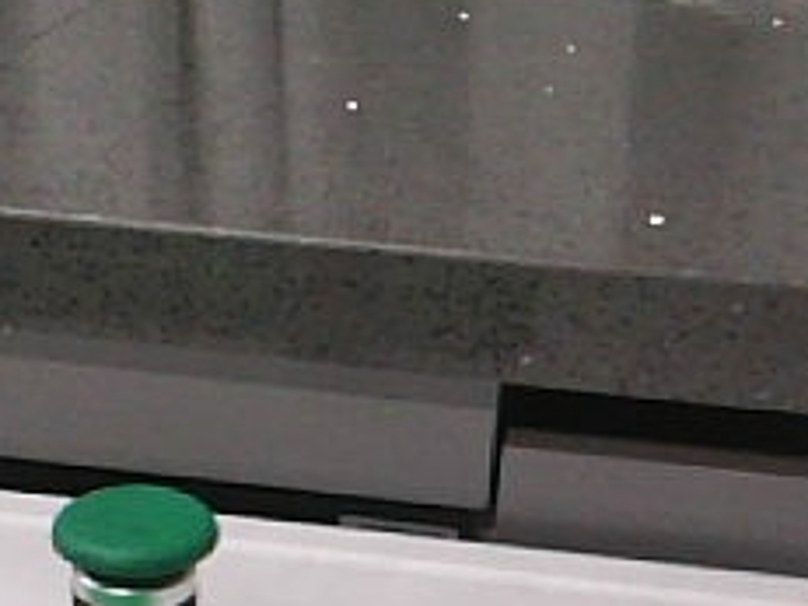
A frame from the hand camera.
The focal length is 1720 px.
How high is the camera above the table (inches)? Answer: It's 10.3 inches up.
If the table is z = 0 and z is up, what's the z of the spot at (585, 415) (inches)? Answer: Its height is 1.6 inches.
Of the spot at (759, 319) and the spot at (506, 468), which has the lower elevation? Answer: The spot at (506, 468) is lower.
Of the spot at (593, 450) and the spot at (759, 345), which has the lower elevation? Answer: It's the spot at (593, 450).
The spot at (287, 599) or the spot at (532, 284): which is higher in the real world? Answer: It's the spot at (532, 284).
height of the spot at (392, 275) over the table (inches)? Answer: It's 3.5 inches up.
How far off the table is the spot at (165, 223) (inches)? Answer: It's 3.8 inches up.
